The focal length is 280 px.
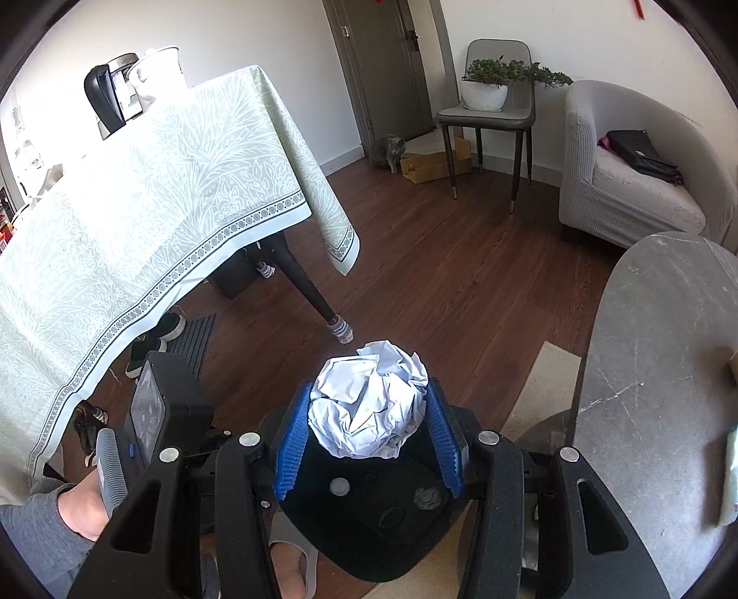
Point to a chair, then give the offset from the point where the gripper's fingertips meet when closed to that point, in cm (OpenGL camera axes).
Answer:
(489,115), offset (49.0, 82.7, -74.0)

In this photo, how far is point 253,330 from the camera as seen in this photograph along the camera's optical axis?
3.093 ft

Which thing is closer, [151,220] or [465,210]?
[151,220]

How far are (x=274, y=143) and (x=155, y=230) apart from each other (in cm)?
21.9

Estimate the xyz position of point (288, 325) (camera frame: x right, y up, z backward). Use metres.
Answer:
(-0.263, -0.049, -0.916)

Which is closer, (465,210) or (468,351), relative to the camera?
(468,351)

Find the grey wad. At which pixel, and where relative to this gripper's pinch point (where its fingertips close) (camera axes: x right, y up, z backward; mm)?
[427, 496], offset (116, -332, -336)

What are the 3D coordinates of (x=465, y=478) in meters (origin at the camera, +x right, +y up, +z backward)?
(0.026, -0.044, -0.062)

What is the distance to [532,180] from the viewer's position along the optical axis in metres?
1.285

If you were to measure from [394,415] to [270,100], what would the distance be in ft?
1.528

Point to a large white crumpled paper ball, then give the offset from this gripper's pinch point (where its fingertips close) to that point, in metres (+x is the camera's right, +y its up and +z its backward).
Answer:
(369, 401), offset (-0.001, 0.003, 0.028)

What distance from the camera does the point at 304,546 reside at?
41.3cm

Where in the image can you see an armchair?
(637,175)

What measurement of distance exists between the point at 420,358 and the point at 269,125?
63.0cm

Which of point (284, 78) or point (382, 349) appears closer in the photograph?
point (382, 349)

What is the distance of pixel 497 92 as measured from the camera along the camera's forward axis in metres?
0.833

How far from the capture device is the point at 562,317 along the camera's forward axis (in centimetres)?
69.7

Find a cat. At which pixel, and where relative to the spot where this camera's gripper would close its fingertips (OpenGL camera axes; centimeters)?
(388, 150), offset (12.2, 103.5, -143.0)

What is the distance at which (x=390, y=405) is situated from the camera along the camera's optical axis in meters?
0.099

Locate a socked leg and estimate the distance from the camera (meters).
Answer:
[342,332], 0.787 meters

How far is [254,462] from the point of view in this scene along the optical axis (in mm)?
66

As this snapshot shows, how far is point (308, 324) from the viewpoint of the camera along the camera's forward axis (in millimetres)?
900

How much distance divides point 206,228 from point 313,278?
27.09 inches
